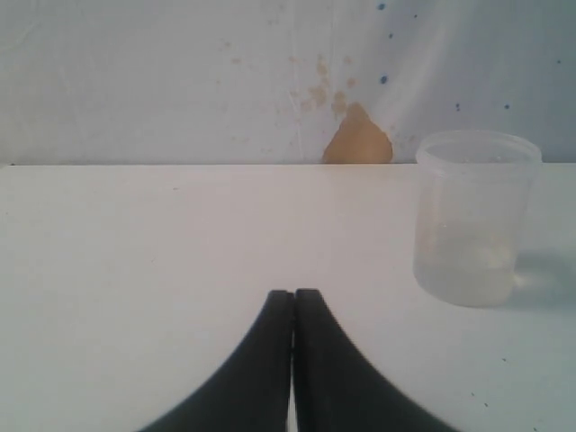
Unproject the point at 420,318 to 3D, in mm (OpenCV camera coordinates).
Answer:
(118, 108, 393)

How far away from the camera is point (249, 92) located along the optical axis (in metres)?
0.670

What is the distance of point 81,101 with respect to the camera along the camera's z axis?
694 mm

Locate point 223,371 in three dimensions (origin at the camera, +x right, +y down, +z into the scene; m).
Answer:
(-0.011, 0.030, 0.077)

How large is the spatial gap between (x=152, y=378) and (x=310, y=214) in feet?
0.945

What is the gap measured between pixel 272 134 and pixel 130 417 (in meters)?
0.471

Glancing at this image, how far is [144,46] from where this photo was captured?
648mm

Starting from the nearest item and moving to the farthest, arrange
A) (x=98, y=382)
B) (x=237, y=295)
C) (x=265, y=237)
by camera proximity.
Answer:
(x=98, y=382) → (x=237, y=295) → (x=265, y=237)

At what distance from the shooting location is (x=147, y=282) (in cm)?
45.2

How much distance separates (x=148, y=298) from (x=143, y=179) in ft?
0.998

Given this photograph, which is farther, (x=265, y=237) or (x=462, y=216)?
(x=265, y=237)

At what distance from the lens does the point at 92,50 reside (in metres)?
0.656

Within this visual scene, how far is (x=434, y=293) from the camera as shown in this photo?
41.9 cm

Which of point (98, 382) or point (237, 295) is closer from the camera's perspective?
point (98, 382)

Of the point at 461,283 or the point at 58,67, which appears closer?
the point at 461,283

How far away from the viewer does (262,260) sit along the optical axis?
1.570 feet

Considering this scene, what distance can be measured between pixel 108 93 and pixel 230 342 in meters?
0.477

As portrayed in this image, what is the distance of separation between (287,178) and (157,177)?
0.670 feet

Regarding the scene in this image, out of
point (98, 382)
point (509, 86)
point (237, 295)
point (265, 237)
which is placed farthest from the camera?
point (509, 86)

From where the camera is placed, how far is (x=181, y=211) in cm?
58.7

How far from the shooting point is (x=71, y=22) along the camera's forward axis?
63.9cm

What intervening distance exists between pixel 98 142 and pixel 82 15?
0.635 feet

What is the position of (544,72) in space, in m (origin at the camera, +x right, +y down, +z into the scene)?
(0.360, -0.173, 0.627)
